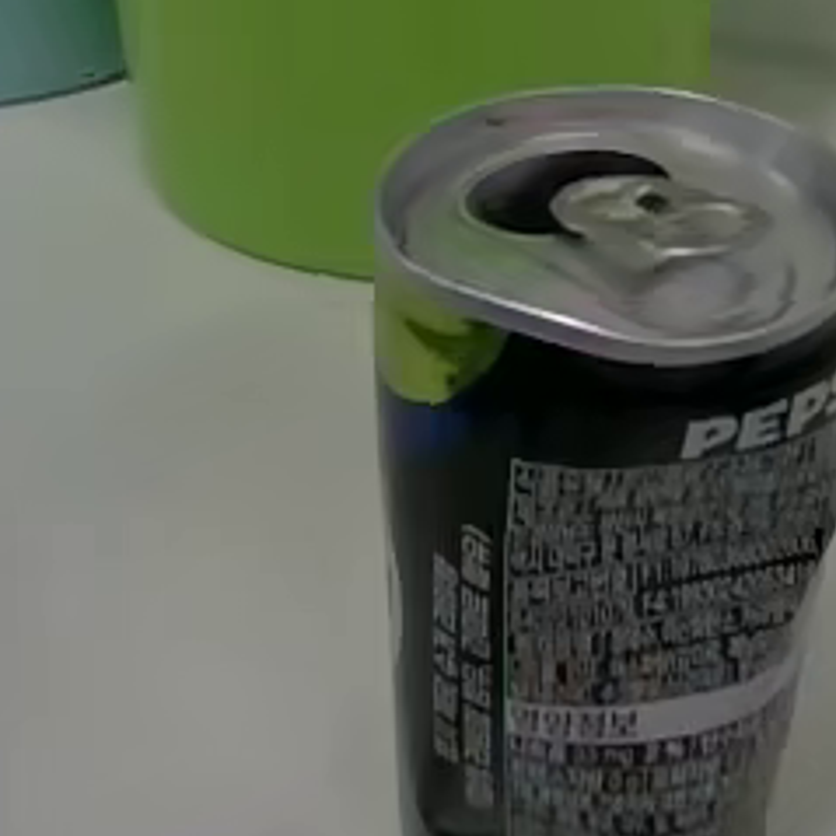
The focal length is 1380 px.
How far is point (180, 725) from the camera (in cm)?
21.3
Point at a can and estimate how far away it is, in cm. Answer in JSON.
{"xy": [617, 407], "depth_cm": 12.7}
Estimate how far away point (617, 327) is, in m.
0.125
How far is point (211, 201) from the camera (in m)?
0.325
